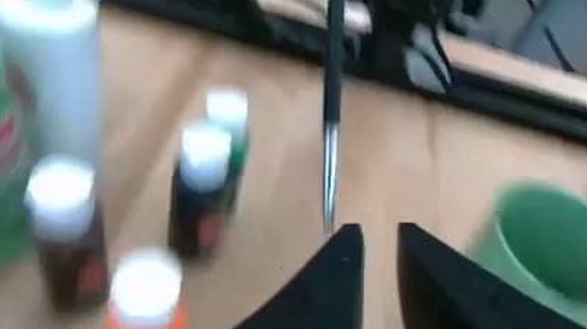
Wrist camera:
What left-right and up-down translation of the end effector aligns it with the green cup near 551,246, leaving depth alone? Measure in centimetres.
right 11.8 cm and down 8.8 cm
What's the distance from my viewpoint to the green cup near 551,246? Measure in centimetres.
27.6 cm
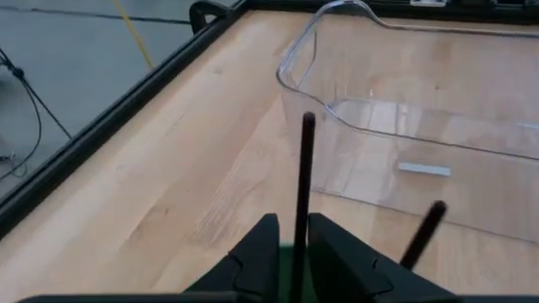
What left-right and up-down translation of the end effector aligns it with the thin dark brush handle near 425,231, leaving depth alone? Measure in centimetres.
right 11.6 cm and down 7.5 cm
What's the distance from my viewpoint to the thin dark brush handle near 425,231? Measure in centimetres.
24.7 cm
